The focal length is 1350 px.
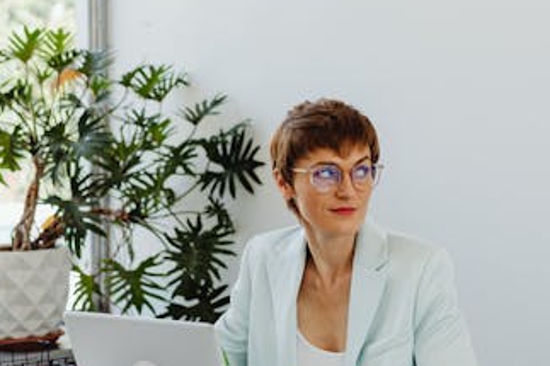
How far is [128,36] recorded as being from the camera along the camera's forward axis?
4.92m

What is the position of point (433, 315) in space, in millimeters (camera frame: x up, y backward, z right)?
(-245, -2475, 291)

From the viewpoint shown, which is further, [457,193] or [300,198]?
[457,193]

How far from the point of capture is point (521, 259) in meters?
3.54

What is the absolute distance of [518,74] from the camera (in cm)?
354

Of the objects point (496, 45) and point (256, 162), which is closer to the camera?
point (496, 45)

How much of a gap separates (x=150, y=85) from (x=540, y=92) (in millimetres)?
1457

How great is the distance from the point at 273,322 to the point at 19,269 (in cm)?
176

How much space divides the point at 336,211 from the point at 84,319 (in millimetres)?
498

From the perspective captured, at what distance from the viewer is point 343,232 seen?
248 centimetres

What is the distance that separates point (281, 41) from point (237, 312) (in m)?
1.76

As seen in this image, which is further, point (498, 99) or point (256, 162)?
point (256, 162)

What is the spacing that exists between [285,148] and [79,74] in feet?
6.51

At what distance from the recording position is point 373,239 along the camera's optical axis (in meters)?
2.51

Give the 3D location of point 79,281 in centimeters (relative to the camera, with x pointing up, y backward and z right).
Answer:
(-31, -438, -62)

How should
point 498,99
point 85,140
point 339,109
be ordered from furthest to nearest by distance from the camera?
point 85,140 > point 498,99 > point 339,109

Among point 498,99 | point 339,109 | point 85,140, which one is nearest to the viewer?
point 339,109

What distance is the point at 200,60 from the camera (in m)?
4.62

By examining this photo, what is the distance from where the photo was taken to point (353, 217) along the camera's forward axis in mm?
2462

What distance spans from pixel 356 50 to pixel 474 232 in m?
0.70

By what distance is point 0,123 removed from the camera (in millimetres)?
4436

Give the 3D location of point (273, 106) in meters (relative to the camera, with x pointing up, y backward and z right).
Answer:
(0.25, -4.35, 0.00)

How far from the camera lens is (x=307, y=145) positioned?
248 cm
